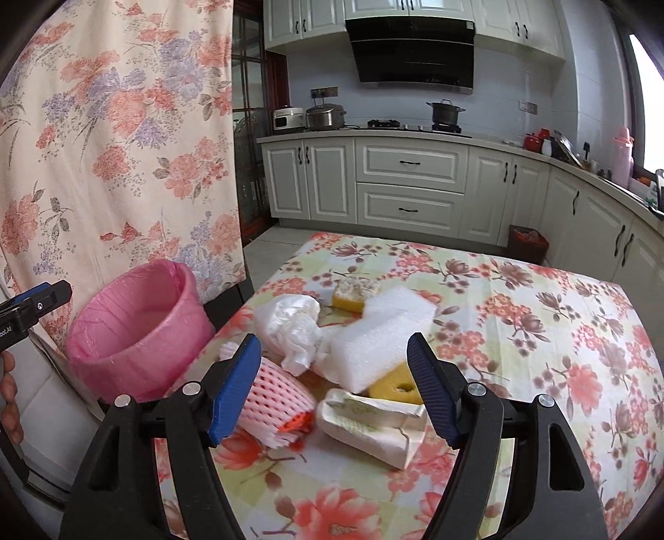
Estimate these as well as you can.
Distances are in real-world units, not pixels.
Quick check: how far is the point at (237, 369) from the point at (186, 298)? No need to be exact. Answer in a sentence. The point at (186, 298) lies at a distance from the point at (237, 369) of about 26 centimetres.
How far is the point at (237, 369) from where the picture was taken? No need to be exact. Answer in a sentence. From the lens, the point at (237, 369) is about 9 centimetres away.
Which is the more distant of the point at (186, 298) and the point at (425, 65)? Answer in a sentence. Depth comparison of the point at (186, 298) and the point at (425, 65): the farther is the point at (425, 65).
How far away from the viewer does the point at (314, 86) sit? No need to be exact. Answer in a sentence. From the lens, the point at (314, 86) is about 182 centimetres away.
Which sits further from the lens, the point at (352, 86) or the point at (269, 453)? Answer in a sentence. Between the point at (269, 453) and the point at (352, 86), the one lying at greater depth is the point at (352, 86).
